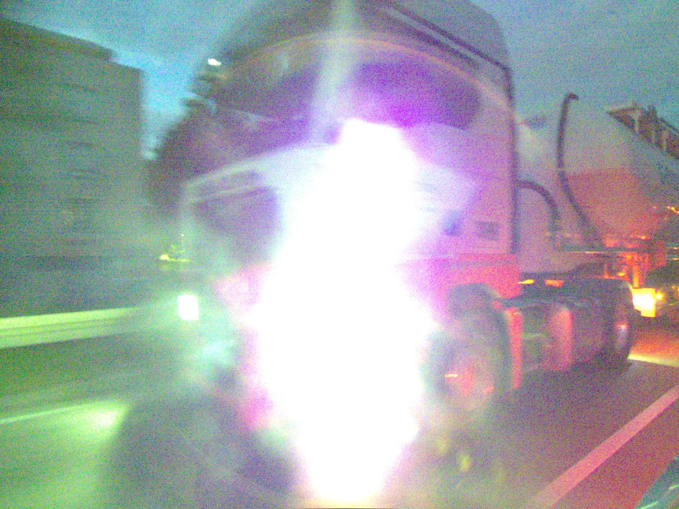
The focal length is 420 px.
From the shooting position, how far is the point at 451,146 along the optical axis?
3.08 m

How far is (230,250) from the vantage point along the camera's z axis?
4.10m

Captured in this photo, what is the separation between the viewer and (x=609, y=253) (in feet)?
21.0

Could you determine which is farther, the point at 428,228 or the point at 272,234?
the point at 272,234

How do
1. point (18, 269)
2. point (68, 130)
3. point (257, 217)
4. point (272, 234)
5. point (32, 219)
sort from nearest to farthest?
point (272, 234), point (257, 217), point (68, 130), point (18, 269), point (32, 219)

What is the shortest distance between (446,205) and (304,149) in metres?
1.10

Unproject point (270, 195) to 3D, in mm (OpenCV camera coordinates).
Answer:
(-550, -457, 3395)

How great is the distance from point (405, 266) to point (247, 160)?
6.24 feet

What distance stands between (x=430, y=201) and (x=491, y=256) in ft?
2.99

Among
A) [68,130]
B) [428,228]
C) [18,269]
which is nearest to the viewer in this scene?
[428,228]

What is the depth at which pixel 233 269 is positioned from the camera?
4.03 m

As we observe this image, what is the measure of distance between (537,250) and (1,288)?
26.0m

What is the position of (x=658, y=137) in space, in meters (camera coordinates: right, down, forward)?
(5.38, -1.90, 6.97)

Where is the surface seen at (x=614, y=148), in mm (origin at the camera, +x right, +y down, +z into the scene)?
(3803, -1414, 5719)

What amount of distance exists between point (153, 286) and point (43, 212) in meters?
25.3

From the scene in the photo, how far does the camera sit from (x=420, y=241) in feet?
9.47

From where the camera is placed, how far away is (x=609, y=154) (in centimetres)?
574

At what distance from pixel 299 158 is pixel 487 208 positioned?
1.55 m

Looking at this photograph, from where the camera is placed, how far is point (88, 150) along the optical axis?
2751 cm

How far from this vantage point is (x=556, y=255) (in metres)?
5.92

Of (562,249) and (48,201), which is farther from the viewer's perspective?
(48,201)

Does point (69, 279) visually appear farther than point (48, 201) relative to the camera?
No

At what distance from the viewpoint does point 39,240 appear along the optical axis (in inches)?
904
